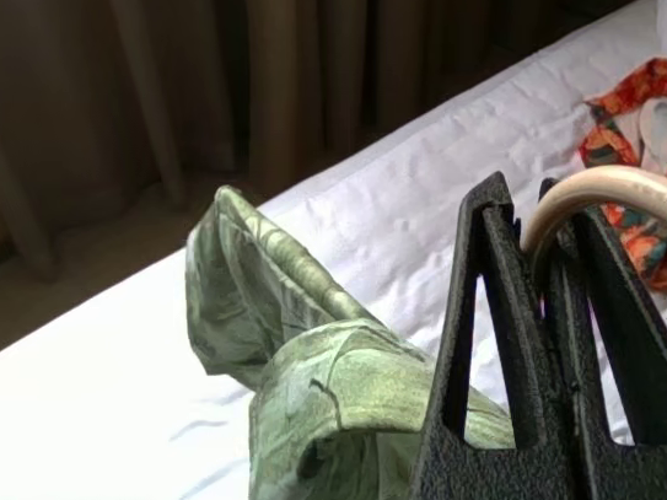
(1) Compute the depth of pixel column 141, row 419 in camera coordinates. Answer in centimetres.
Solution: 88.0 centimetres
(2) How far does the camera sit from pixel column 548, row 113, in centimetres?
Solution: 116.1 centimetres
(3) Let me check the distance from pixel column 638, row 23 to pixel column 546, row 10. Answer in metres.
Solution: 0.834 metres
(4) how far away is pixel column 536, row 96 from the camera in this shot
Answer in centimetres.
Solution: 118.7 centimetres
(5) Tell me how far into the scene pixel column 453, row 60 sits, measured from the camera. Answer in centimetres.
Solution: 206.3 centimetres
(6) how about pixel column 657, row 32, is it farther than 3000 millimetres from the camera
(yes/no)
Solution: no
